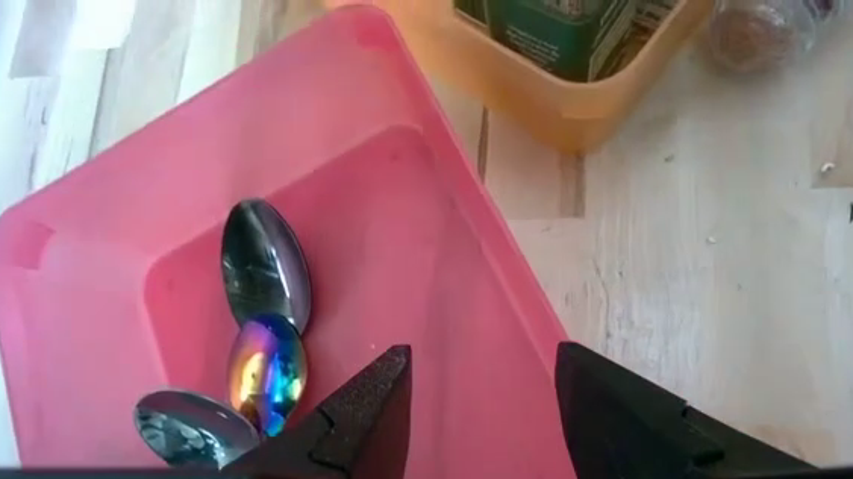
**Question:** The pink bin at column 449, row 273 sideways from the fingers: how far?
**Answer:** 6 mm to the left.

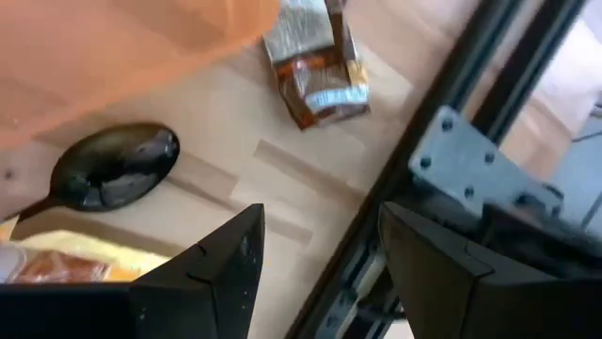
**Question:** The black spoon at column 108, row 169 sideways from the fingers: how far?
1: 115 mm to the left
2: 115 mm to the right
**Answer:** 1

